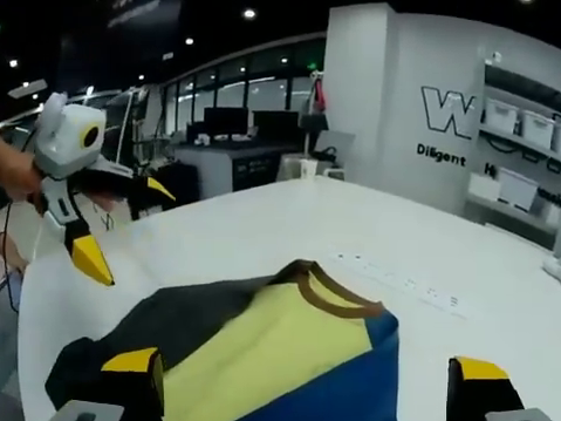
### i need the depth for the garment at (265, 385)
20.1 cm.

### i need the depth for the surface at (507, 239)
59.3 cm.

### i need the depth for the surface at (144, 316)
27.6 cm.

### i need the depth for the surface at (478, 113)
128.6 cm.

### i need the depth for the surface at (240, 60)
409.8 cm.

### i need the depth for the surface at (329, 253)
46.5 cm.

